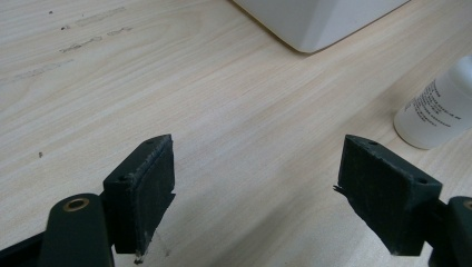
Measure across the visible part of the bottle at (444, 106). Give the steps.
Real size ~ 3.0 cm
Edge pixels: (427, 86), (464, 131)
Apparent size = sqrt((464 - 427)**2 + (131 - 86)**2) = 58 px
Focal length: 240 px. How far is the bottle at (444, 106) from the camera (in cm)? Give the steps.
Depth = focal length * real size / apparent size = 240 * 3.0 / 58 = 12.4 cm
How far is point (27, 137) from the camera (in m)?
0.134
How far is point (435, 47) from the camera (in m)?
0.211
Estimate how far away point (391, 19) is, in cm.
22.7
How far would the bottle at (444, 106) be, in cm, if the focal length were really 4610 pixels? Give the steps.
Depth = focal length * real size / apparent size = 4610 * 3.0 / 58 = 238.4 cm
